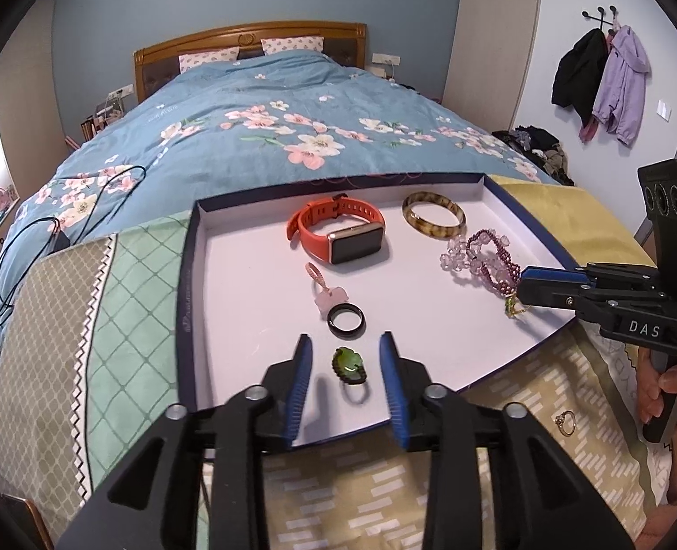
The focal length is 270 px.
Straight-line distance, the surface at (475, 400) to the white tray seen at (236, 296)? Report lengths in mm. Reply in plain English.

approx 161 mm

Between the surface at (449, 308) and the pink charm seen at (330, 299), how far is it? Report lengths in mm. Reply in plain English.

roughly 81 mm

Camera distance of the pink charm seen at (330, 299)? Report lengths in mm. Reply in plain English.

Somewhere near 161 mm.

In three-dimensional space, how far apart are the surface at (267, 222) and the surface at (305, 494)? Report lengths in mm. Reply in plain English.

Estimated: 195 mm.

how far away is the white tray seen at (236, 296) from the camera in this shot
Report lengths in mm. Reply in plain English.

Estimated at 169 mm.

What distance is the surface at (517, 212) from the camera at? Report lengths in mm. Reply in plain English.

Maybe 231 mm.

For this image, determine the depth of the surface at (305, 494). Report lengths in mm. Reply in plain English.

About 96 mm from the camera.

